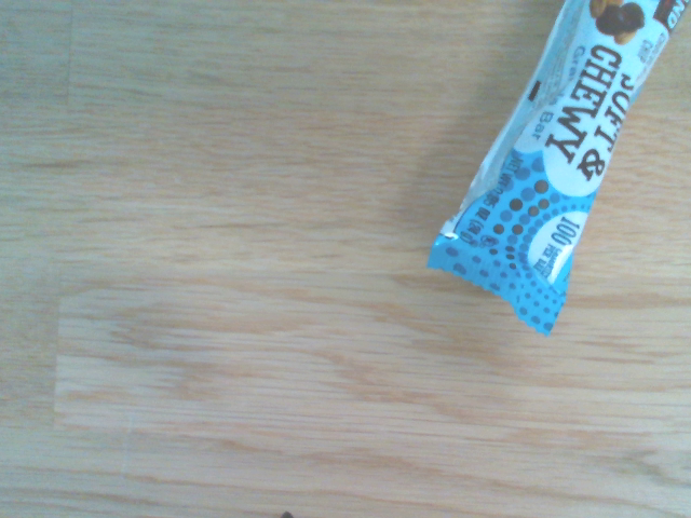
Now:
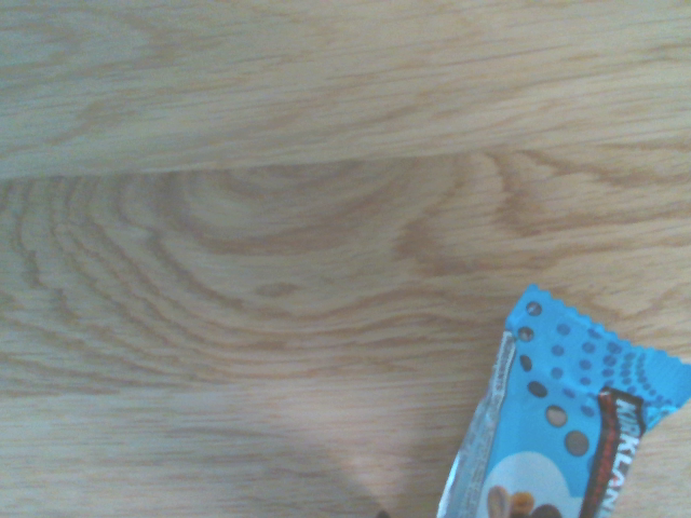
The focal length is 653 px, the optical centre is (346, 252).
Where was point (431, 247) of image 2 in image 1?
out of view
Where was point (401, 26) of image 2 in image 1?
out of view
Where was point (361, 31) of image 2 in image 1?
out of view
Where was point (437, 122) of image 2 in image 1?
out of view
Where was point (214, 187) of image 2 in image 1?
out of view
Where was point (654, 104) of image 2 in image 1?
out of view
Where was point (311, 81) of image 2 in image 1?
out of view
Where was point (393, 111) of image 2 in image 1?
out of view
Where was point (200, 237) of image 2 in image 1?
out of view
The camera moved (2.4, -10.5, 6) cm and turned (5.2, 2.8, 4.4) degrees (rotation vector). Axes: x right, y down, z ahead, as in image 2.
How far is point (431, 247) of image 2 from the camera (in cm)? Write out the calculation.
In image 1: out of view, so can't triangulate
Estimated depth ≈ 15.4 cm
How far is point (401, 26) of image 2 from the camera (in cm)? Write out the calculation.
In image 1: out of view, so can't triangulate
Estimated depth ≈ 16.0 cm
